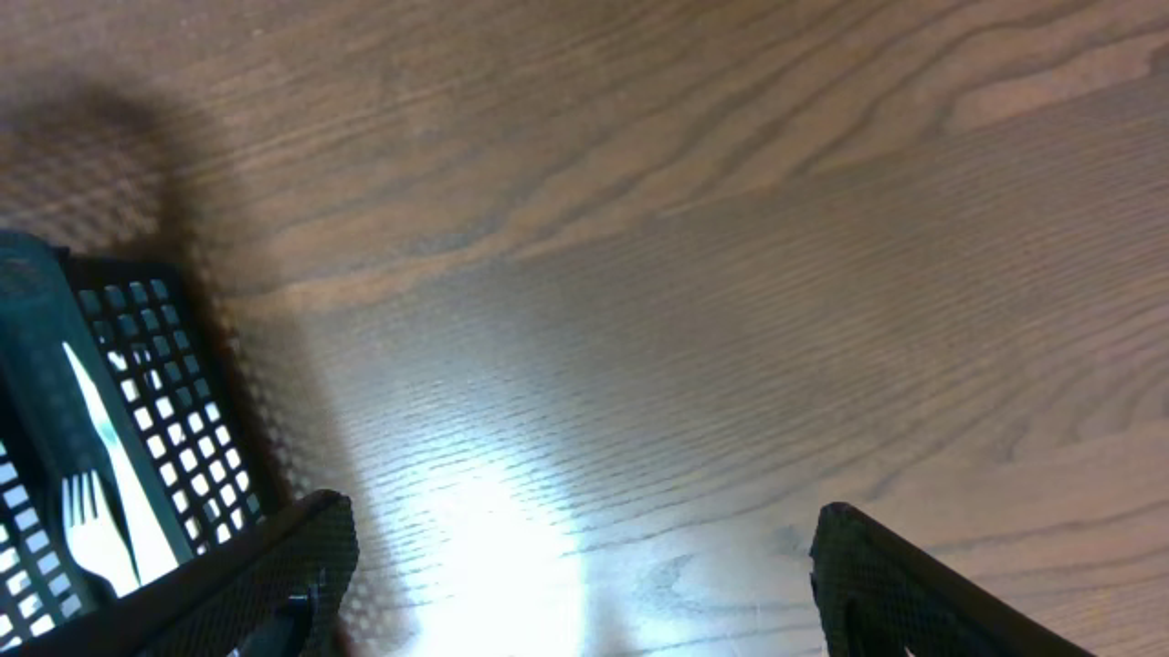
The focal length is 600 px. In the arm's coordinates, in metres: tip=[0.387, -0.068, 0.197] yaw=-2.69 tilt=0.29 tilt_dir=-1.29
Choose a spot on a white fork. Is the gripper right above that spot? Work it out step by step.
White fork: pixel (95, 541)
Spot straight below the gripper: (561, 336)
Error right in the image ≈ -0.236 m
Error up in the image ≈ -0.103 m
Image right, in the arm's axes = (cos(yaw), sin(yaw)) = (cos(-2.69), sin(-2.69)) = (-0.900, -0.436)
Image up, in the arm's axes = (-sin(yaw), cos(yaw)) = (0.436, -0.900)
Move = error right · image right + error up · image up = -0.236 · (-0.900, -0.436) + (-0.103) · (0.436, -0.900) = (0.167, 0.196) m
New position = tip + move = (0.387, -0.068) + (0.167, 0.196) = (0.554, 0.128) m
Length of the move = √(0.167² + 0.196²) = 0.257 m
Lined up (within 0.02 m)? 0.257 ≥ 0.02, so no
